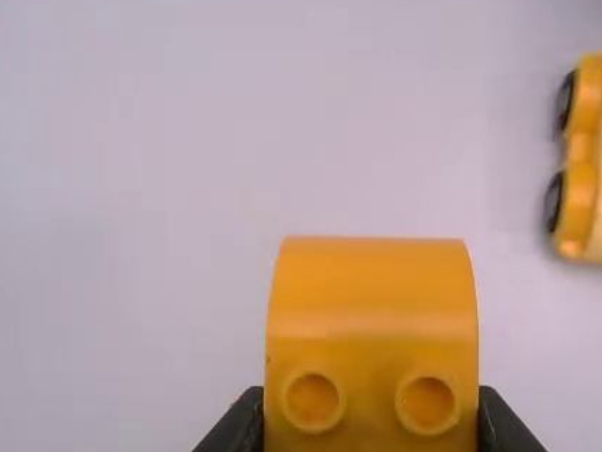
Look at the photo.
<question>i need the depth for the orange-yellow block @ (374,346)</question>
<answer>About 8.2 cm</answer>
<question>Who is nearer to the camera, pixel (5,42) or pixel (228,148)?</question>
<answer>Pixel (228,148)</answer>
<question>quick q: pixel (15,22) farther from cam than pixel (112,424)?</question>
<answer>Yep</answer>
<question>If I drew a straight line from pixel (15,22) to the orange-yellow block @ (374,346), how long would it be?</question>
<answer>About 34.7 cm</answer>
